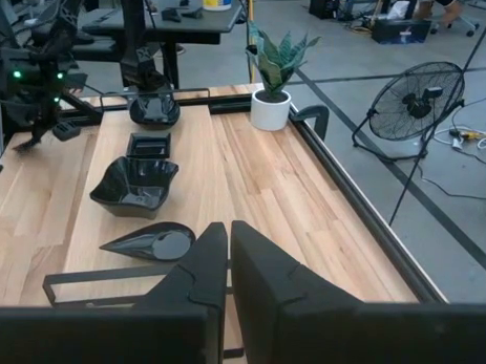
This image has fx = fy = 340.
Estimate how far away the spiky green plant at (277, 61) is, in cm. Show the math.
True size ≈ 14.5 cm
Endpoints: (269, 101), (282, 39)
Size in pixels = √((282 - 269)² + (101 - 39)²) = 63 px
Depth = focal length × true size / size in pixels = 340 × 14.5 / 63 = 78.3 cm
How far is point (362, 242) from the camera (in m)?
0.563
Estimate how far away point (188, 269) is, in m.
0.072
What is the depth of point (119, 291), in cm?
33.6
